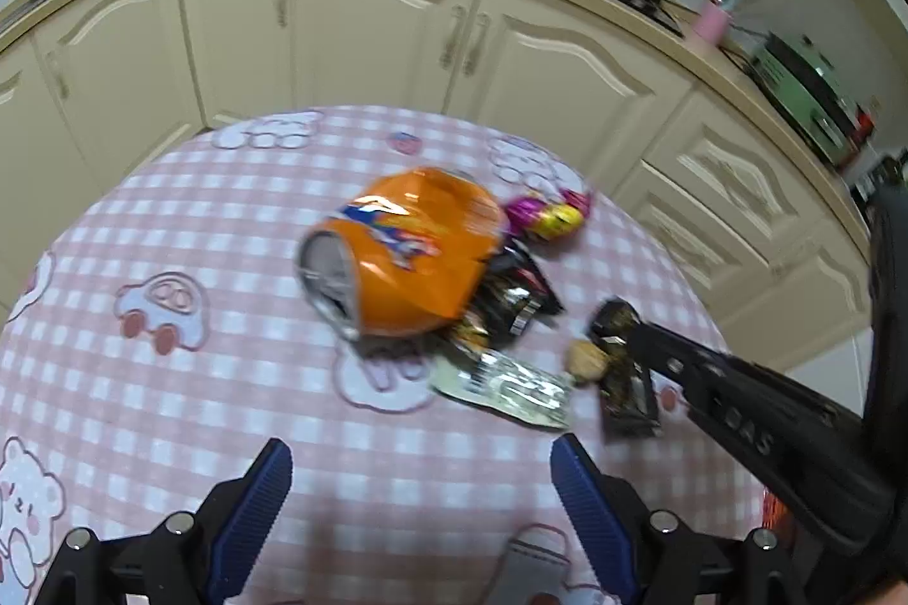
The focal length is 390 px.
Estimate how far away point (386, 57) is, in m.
0.665
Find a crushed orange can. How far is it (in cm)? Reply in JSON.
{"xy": [410, 250], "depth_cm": 18.5}
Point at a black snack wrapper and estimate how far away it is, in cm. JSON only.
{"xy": [512, 295], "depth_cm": 20.9}
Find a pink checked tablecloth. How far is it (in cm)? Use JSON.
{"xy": [161, 422], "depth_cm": 16.0}
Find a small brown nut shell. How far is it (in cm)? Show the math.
Pixel: (589, 358)
Opposite edges: (571, 377), (597, 346)
Apparent size = sqrt((597 - 571)**2 + (377 - 346)**2) = 40 px
Real size ~ 2.2 cm
Depth = focal length * real size / apparent size = 390 * 2.2 / 40 = 21.5 cm
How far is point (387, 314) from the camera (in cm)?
15.9
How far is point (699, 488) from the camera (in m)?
0.193
